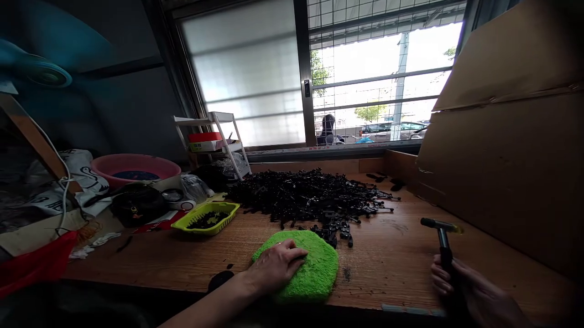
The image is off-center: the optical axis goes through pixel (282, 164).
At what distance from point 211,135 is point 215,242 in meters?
0.714

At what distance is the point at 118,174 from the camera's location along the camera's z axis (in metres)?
0.859

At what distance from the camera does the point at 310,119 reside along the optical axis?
0.906m

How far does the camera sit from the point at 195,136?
848 millimetres

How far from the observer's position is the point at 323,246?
0.355 meters

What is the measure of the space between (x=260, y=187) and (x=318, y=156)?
18.53 inches

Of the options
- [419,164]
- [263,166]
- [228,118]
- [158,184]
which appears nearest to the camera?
[419,164]

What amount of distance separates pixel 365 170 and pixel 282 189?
64.9cm

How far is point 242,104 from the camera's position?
0.992 m

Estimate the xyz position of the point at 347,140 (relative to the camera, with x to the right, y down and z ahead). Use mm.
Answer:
(843, -421, 1865)

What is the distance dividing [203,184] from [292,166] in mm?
554

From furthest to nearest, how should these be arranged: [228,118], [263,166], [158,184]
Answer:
[263,166], [228,118], [158,184]

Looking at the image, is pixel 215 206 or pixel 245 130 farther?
pixel 245 130

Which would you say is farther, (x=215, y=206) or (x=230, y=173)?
(x=230, y=173)

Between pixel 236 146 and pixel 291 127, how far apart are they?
43.0 centimetres

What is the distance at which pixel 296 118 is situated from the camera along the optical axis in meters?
1.004

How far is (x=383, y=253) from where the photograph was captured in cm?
34.9

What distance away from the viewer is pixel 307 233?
16.00 inches

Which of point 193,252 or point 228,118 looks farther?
point 228,118

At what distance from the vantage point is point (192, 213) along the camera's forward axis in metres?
0.560

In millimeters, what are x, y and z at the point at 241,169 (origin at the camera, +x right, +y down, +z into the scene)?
(-269, 41, 931)

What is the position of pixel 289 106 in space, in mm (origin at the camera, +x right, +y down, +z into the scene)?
(47, -526, 966)

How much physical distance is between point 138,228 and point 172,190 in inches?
9.62
